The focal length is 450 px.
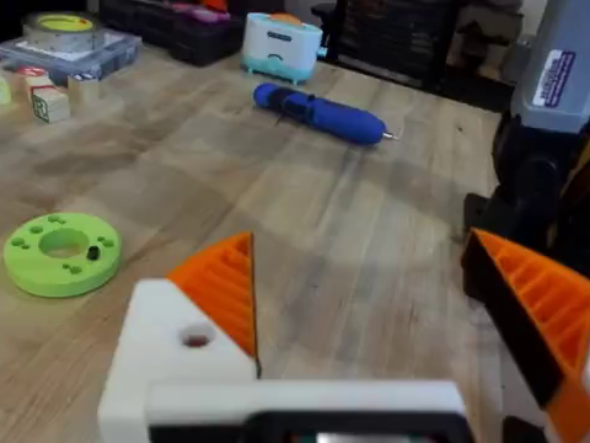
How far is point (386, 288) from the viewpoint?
1.394 feet

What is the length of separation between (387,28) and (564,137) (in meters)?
1.559

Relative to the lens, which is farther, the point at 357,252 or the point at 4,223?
the point at 357,252

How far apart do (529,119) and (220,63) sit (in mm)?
582

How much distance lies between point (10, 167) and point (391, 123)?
56.4 cm

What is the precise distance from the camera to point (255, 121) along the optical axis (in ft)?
2.152

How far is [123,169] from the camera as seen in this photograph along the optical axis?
487mm

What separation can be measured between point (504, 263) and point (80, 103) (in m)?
0.588

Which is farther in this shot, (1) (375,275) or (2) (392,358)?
(1) (375,275)

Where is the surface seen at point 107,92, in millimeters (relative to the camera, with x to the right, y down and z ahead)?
(-272, -186, 630)

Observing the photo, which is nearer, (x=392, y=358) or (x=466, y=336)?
(x=392, y=358)

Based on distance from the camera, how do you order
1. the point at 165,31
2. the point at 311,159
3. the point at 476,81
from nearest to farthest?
the point at 311,159, the point at 165,31, the point at 476,81

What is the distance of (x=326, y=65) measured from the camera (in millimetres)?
941

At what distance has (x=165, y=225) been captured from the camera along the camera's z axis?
0.426 m

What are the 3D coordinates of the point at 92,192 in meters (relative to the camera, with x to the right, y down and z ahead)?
(-0.206, -0.030, 0.441)

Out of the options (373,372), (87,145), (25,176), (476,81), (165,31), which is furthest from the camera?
(476,81)

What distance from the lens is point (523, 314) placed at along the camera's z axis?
0.139 m

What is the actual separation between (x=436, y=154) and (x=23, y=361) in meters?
0.601

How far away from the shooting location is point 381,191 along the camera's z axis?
570mm

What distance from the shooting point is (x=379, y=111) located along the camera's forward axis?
0.791 meters

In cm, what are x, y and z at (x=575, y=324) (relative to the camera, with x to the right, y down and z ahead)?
(7.7, 2.8, 13.0)

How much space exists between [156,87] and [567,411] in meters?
0.681

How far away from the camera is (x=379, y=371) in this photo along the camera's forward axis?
34.7 centimetres
